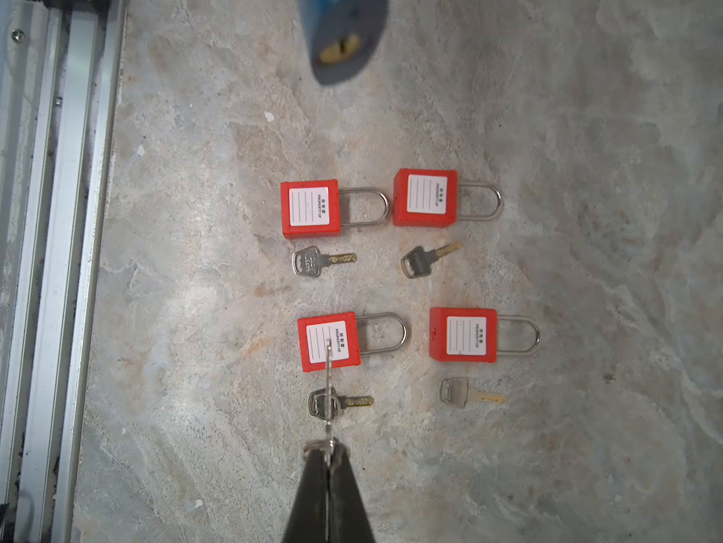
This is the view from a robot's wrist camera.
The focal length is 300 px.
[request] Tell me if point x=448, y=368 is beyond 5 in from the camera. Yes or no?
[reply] yes
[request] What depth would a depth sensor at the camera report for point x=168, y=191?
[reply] 9.5 in
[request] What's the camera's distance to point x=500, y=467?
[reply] 10.3 in
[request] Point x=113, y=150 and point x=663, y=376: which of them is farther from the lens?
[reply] point x=663, y=376
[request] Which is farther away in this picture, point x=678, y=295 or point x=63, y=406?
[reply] point x=678, y=295
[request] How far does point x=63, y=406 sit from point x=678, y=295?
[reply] 20.7 in
